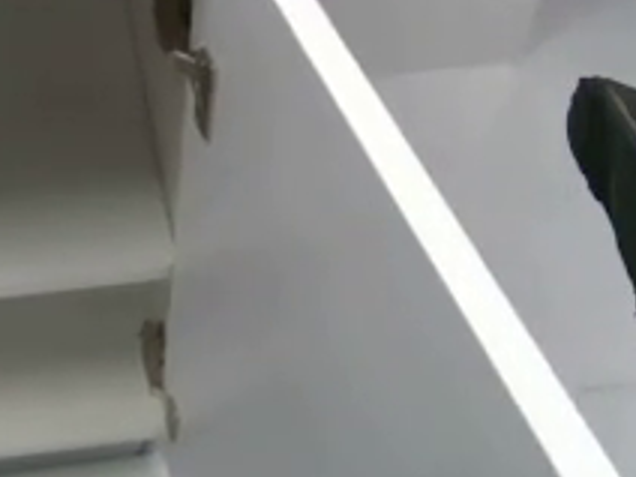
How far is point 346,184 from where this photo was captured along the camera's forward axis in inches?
15.69

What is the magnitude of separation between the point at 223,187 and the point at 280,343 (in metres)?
0.097

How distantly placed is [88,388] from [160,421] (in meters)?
0.077

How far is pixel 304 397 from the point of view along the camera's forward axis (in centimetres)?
52.8

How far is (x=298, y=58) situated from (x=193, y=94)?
0.190m

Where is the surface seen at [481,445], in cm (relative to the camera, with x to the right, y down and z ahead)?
(5.2, 6.9, 35.9)

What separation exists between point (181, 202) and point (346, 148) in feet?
1.119

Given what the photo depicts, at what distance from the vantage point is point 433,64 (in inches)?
64.71

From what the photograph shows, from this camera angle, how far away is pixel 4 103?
2.577 ft

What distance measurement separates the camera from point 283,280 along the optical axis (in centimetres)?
51.0

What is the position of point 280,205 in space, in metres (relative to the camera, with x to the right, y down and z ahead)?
(-0.020, -0.017, 0.483)

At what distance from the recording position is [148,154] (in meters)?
0.783

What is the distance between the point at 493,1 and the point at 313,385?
1176 mm

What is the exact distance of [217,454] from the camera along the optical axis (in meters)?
0.778

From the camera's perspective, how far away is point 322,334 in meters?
0.477

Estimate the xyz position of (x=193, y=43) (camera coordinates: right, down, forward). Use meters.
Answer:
(-0.072, -0.111, 0.548)

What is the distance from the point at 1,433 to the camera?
0.931m
